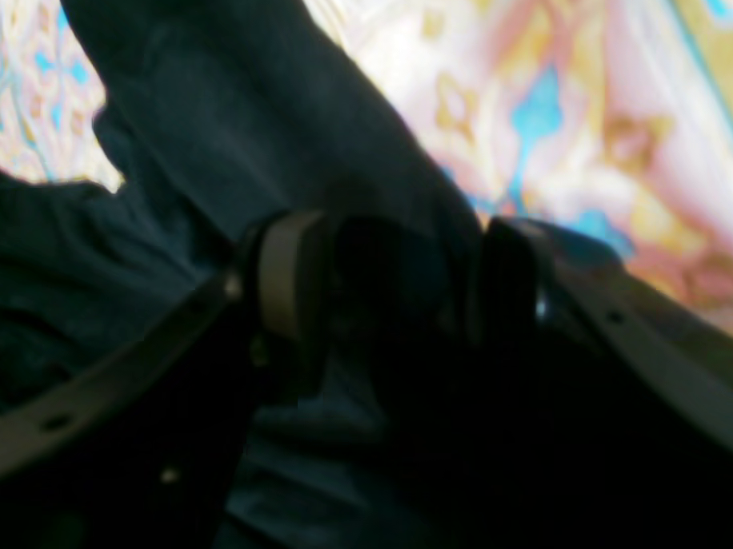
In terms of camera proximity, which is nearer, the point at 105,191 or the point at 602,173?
the point at 602,173

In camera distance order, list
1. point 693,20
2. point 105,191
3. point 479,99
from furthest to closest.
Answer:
point 105,191 → point 479,99 → point 693,20

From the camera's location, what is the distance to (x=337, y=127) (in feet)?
0.41

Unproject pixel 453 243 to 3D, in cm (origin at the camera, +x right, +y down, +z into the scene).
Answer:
(2.3, -0.8, 11.1)

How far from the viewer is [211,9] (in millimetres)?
143

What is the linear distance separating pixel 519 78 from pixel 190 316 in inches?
3.70

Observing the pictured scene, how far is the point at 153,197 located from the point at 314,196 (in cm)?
7.6

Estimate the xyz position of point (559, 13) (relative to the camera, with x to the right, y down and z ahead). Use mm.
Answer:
(46, -62, 100)

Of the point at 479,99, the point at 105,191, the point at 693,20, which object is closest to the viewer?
the point at 693,20

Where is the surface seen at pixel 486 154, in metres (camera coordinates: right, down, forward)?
(0.033, -0.032, 0.116)

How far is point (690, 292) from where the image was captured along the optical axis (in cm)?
9.3

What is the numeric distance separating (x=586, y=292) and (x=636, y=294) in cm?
3.3

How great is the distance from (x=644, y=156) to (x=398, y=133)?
0.198ft

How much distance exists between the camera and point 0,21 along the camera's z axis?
26.4cm

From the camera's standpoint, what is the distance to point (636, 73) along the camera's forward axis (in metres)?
0.09

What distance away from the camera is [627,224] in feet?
0.32

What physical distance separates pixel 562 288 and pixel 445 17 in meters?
0.08

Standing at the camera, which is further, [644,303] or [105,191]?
[105,191]

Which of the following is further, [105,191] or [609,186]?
[105,191]

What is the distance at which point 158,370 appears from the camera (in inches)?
2.63

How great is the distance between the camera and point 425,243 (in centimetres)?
11.5

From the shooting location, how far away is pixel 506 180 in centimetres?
11.4

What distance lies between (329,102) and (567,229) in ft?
0.24
